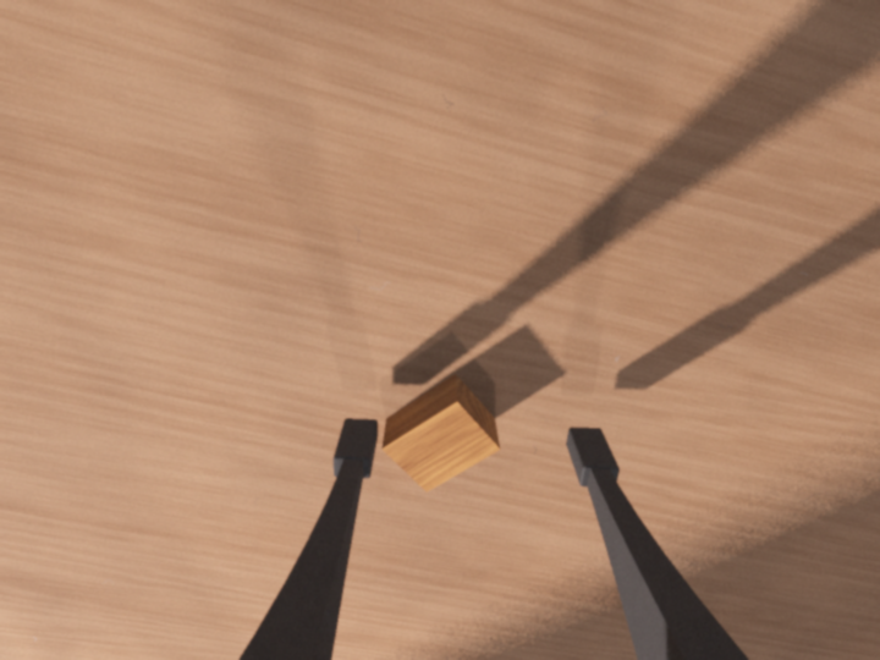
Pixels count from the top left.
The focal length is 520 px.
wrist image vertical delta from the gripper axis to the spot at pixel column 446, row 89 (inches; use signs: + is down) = -3.9
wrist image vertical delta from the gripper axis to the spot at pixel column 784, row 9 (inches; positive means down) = -4.6
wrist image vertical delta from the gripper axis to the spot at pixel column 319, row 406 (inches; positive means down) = -0.1
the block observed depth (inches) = 6.3
